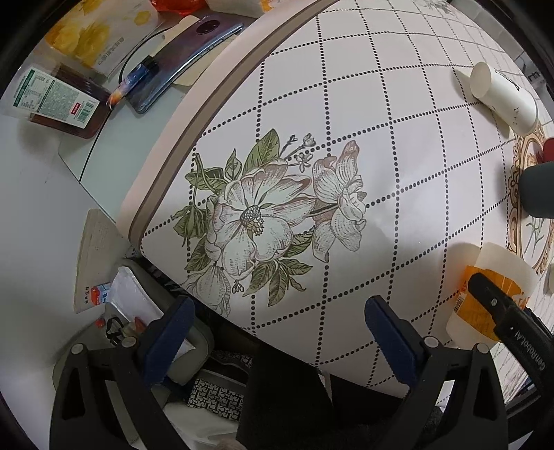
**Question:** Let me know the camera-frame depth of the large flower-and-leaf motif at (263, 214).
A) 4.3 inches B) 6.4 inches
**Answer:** B

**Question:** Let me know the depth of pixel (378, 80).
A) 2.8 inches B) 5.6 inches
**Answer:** B

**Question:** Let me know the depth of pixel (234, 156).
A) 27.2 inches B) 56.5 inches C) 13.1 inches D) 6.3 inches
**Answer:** D

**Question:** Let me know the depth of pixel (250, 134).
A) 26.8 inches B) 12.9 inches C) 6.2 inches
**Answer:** C

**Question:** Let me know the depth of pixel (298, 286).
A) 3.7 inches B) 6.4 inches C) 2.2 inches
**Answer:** B

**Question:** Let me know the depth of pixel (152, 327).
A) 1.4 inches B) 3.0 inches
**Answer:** B

